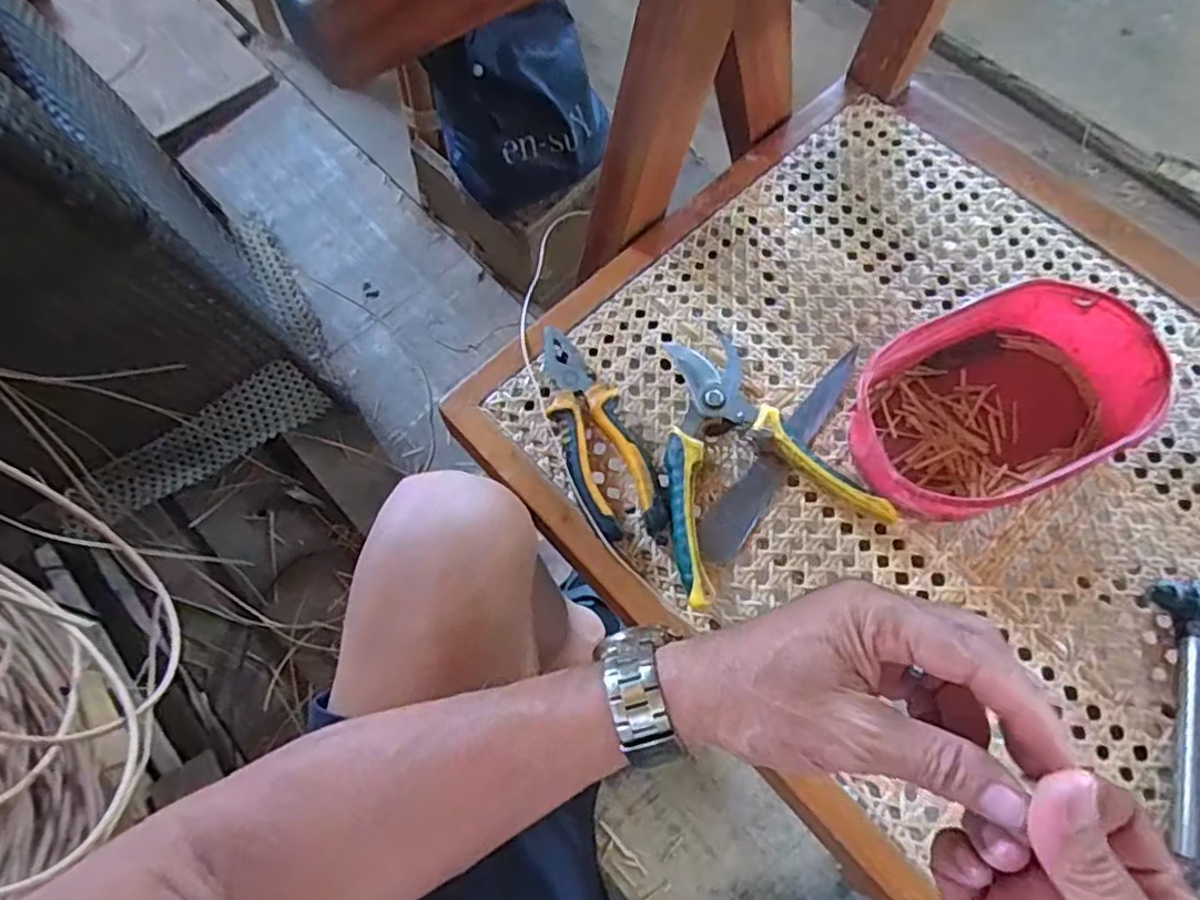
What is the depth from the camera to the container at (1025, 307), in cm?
44.3
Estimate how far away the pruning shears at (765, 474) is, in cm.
45.4
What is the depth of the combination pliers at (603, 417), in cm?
46.5
